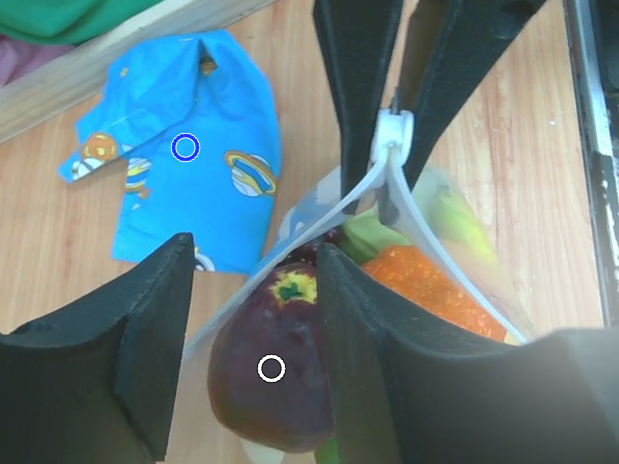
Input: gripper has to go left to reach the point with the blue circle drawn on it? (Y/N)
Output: Y
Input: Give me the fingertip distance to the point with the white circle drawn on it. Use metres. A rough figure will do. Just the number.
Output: 0.06
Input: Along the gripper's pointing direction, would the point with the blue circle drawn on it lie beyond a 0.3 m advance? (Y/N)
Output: N
